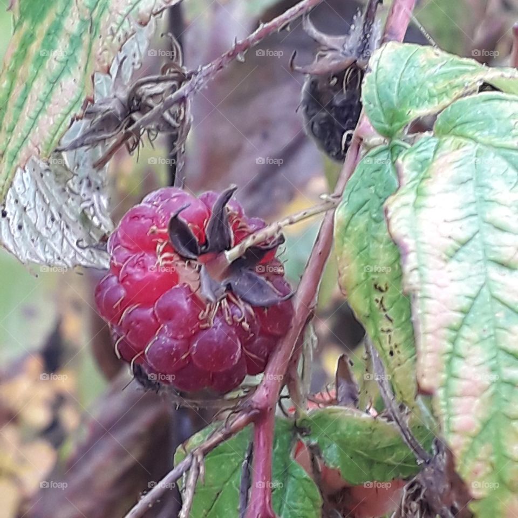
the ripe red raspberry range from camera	0.090 m
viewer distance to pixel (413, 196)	0.071 m
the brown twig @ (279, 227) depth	0.082 m
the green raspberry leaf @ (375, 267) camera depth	0.074 m
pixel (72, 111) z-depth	0.085 m
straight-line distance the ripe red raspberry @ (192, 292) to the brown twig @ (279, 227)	0.013 m
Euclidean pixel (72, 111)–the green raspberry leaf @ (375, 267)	0.031 m
